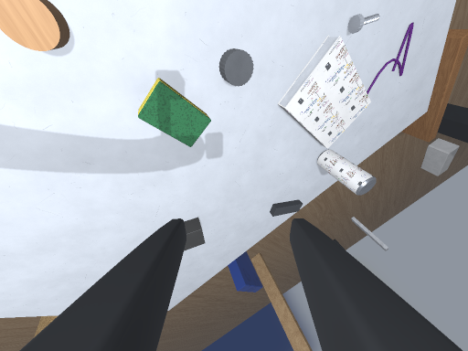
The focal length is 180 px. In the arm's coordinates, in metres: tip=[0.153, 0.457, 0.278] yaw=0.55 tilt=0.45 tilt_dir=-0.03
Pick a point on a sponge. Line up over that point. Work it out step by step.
Sponge: at (173, 113)
Spot straight below the gripper: (185, 118)
Gap right in the picture ~ -0.015 m
Gap up in the picture ~ 0.010 m
Picture right, in the arm's axes = (cos(yaw), sin(yaw)) = (cos(0.55), sin(0.55)) = (0.853, 0.523)
Picture up, in the arm's axes = (-sin(yaw), cos(yaw)) = (-0.523, 0.853)
Move = gap right * picture right + gap up * picture up = -0.015 * (0.853, 0.523) + 0.010 * (-0.523, 0.853) = (-0.018, 0.001) m
Goal = tip + move = (0.153, 0.457) + (-0.018, 0.001) = (0.135, 0.458) m
Length of the move = sqrt((-0.018)**2 + 0.001**2) = 0.018 m
Lined up already (within 0.02 m)? 0.018 < 0.02, so yes
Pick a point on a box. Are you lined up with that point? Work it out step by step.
Box: at (194, 233)
Spot straight below the gripper: (185, 118)
Gap right in the picture ~ -0.032 m (measured parallel to the ground, though from here the point appears right of the landing spot)
Gap up in the picture ~ -0.271 m
Picture right, in the arm's axes = (cos(yaw), sin(yaw)) = (cos(0.55), sin(0.55)) = (0.853, 0.523)
Picture up, in the arm's axes = (-sin(yaw), cos(yaw)) = (-0.523, 0.853)
Move = gap right * picture right + gap up * picture up = -0.032 * (0.853, 0.523) + (-0.271) * (-0.523, 0.853) = (0.114, -0.248) m
Goal = tip + move = (0.153, 0.457) + (0.114, -0.248) = (0.267, 0.209) m
Length of the move = sqrt(0.114**2 + (-0.248)**2) = 0.273 m
Lined up (within 0.02 m)? 0.273 >= 0.02, so no
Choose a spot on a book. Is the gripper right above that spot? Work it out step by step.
Book: at (326, 93)
Spot straight below the gripper: (185, 118)
Gap right in the picture ~ 0.269 m
Gap up in the picture ~ 0.003 m
Picture right, in the arm's axes = (cos(yaw), sin(yaw)) = (cos(0.55), sin(0.55)) = (0.853, 0.523)
Picture up, in the arm's axes = (-sin(yaw), cos(yaw)) = (-0.523, 0.853)
Move = gap right * picture right + gap up * picture up = 0.269 * (0.853, 0.523) + 0.003 * (-0.523, 0.853) = (0.228, 0.143) m
Goal = tip + move = (0.153, 0.457) + (0.228, 0.143) = (0.381, 0.600) m
Length of the move = sqrt(0.228**2 + 0.143**2) = 0.269 m
Lined up (within 0.02 m)? 0.269 >= 0.02, so no
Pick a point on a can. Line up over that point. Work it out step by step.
Can: at (346, 172)
Spot straight below the gripper: (185, 118)
Gap right in the picture ~ 0.337 m
Gap up in the picture ~ -0.164 m
Picture right, in the arm's axes = (cos(yaw), sin(yaw)) = (cos(0.55), sin(0.55)) = (0.853, 0.523)
Picture up, in the arm's axes = (-sin(yaw), cos(yaw)) = (-0.523, 0.853)
Move = gap right * picture right + gap up * picture up = 0.337 * (0.853, 0.523) + (-0.164) * (-0.523, 0.853) = (0.373, 0.036) m
Goal = tip + move = (0.153, 0.457) + (0.373, 0.036) = (0.526, 0.493) m
Length of the move = sqrt(0.373**2 + 0.036**2) = 0.375 m
Lined up already (within 0.02 m)? 0.375 >= 0.02, so no
